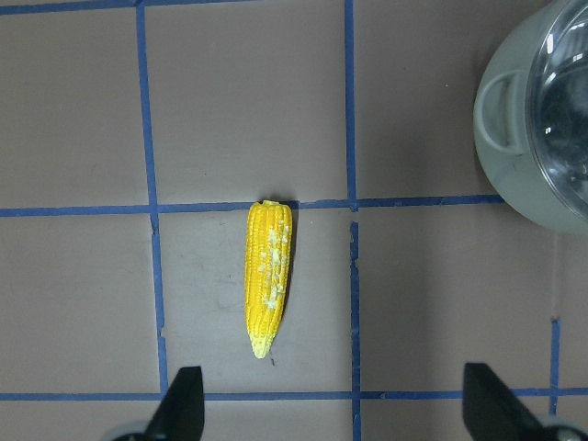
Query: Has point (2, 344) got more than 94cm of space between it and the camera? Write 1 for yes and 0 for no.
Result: 0
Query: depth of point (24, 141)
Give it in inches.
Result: Approximately 20in
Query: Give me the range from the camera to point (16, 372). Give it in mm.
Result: Approximately 538mm
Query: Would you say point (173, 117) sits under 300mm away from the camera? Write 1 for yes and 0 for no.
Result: 0
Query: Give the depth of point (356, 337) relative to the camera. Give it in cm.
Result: Approximately 52cm
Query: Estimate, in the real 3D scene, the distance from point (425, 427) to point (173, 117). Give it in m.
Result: Approximately 0.49m
